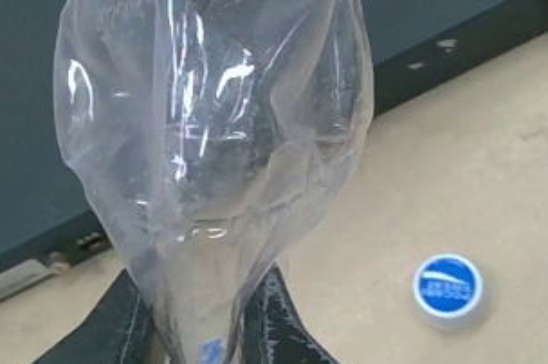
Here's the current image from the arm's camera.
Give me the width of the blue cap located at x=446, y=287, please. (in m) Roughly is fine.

Around 0.03 m, I'd say.

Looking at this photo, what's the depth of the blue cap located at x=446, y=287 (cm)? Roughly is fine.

I'd say 33 cm.

